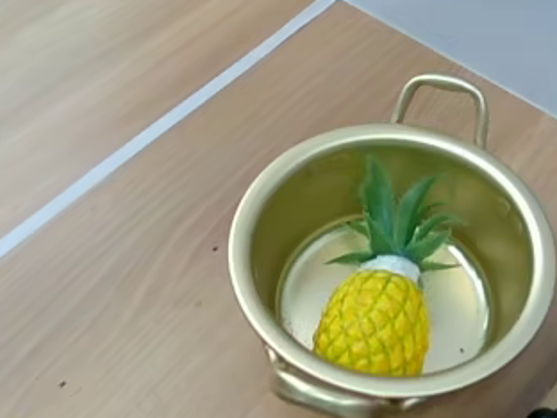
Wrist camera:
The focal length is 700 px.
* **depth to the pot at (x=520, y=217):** 14.1 in
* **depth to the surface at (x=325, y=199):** 16.4 in
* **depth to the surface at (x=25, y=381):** 15.6 in
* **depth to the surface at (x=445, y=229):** 16.1 in
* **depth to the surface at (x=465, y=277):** 16.0 in
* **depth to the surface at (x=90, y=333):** 16.2 in
